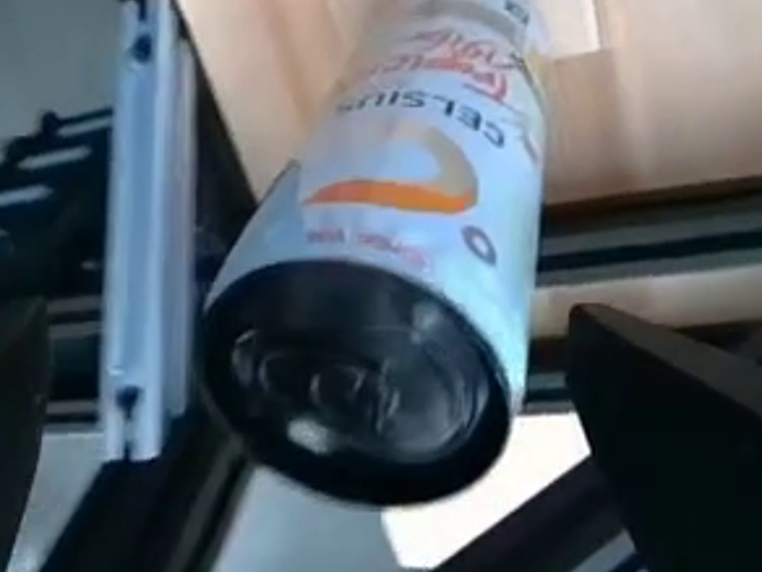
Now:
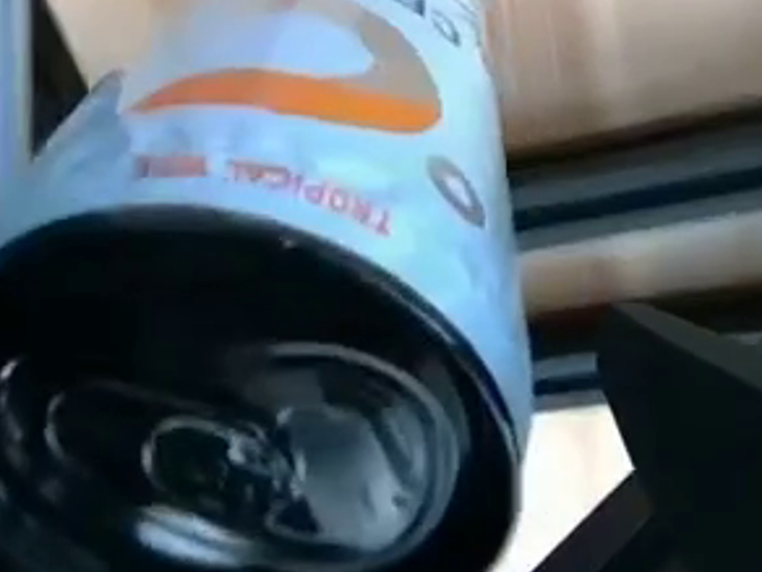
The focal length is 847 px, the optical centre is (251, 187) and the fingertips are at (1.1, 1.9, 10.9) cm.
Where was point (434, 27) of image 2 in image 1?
[484, 136]
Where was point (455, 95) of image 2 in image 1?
[490, 184]
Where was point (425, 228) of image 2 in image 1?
[457, 270]
